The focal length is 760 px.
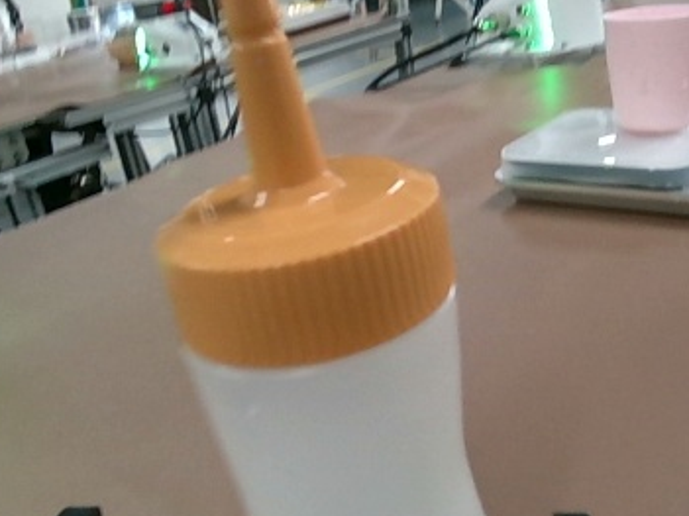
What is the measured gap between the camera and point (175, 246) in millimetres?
146

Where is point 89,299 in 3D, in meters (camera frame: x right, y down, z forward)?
(-0.178, 0.029, 0.542)

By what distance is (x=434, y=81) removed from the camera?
1.07 m

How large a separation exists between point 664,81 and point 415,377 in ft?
1.49

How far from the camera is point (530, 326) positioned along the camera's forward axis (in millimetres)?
398

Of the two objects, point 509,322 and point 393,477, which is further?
point 509,322

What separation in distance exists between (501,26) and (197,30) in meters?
0.82

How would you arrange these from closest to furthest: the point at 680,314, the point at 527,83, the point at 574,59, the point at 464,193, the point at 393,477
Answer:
the point at 393,477 → the point at 680,314 → the point at 464,193 → the point at 527,83 → the point at 574,59

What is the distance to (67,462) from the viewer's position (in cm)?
36.0

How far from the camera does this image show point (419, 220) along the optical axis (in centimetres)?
13.9

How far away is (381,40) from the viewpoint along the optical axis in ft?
6.71

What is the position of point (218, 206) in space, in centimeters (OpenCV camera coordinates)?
(-2.4, -1.0, 14.8)

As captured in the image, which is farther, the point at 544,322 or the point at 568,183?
the point at 568,183

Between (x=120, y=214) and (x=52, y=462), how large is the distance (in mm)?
387

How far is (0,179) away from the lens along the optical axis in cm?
139.8

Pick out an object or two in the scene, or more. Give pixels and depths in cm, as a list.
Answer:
- cup (658,65): 51.7 cm
- bottle (340,446): 15.2 cm

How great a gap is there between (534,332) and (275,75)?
0.29m

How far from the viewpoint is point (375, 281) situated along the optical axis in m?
0.14
